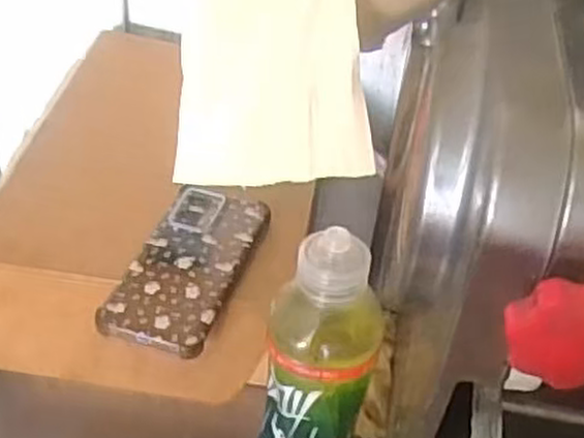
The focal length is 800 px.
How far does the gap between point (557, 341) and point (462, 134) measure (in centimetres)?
10.2

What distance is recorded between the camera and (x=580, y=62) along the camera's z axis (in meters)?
0.329

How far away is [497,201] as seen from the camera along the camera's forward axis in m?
0.296

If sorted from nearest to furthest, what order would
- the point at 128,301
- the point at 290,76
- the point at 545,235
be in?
the point at 545,235 → the point at 290,76 → the point at 128,301

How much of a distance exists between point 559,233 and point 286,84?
224 mm

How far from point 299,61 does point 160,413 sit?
0.307m

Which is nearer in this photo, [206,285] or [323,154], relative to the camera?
[323,154]

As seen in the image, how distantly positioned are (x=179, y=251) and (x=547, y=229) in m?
0.364

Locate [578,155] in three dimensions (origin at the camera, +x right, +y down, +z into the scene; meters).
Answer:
(0.104, -0.023, 0.291)

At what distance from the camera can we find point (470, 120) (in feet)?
1.116

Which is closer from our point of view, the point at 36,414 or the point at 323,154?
the point at 323,154

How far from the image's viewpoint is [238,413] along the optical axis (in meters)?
0.628

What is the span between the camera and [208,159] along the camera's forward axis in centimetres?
51.4

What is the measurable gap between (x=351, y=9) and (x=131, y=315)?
0.261m

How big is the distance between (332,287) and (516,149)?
17.4 cm

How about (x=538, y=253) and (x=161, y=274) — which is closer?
(x=538, y=253)

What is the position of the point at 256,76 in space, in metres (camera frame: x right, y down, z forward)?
(-0.021, -0.086, 0.483)

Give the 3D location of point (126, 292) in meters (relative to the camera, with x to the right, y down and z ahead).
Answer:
(-0.119, 0.053, 0.574)

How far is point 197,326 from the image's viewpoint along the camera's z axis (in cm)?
55.9

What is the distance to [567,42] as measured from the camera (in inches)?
13.51

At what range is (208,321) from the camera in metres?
0.563

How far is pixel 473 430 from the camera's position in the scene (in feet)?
1.327

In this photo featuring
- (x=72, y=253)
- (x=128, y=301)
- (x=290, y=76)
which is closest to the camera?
(x=290, y=76)
